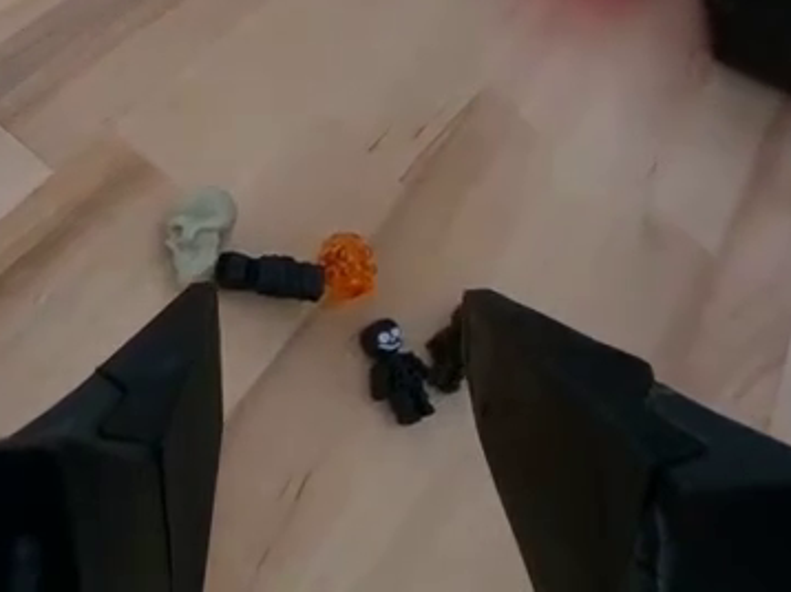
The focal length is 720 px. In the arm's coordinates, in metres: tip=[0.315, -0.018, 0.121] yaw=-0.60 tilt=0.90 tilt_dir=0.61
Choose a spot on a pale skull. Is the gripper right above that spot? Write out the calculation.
Pale skull: at (197, 230)
Going straight down, the gripper lands at: (173, 445)
Offset right in the image ~ -0.004 m
Offset up in the image ~ 0.062 m
Image right, in the arm's axes = (cos(yaw), sin(yaw)) = (cos(-0.60), sin(-0.60)) = (0.825, -0.565)
Image up, in the arm's axes = (-sin(yaw), cos(yaw)) = (0.565, 0.825)
Move = offset right * image right + offset up * image up = -0.004 * (0.825, -0.565) + 0.062 * (0.565, 0.825) = (0.032, 0.053) m
New position = tip + move = (0.315, -0.018) + (0.032, 0.053) = (0.347, 0.035) m
Distance to move = sqrt(0.032**2 + 0.053**2) = 0.062 m
Lined up (within 0.02 m)? 0.062 >= 0.02, so no
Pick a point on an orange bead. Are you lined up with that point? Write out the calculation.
Orange bead: at (347, 266)
Going straight down, the gripper lands at: (173, 445)
Offset right in the image ~ 0.051 m
Offset up in the image ~ 0.060 m
Image right, in the arm's axes = (cos(yaw), sin(yaw)) = (cos(-0.60), sin(-0.60)) = (0.825, -0.565)
Image up, in the arm's axes = (-sin(yaw), cos(yaw)) = (0.565, 0.825)
Move = offset right * image right + offset up * image up = 0.051 * (0.825, -0.565) + 0.060 * (0.565, 0.825) = (0.076, 0.021) m
New position = tip + move = (0.315, -0.018) + (0.076, 0.021) = (0.391, 0.003) m
Distance to move = sqrt(0.076**2 + 0.021**2) = 0.079 m
Lined up (within 0.02 m)? 0.079 >= 0.02, so no
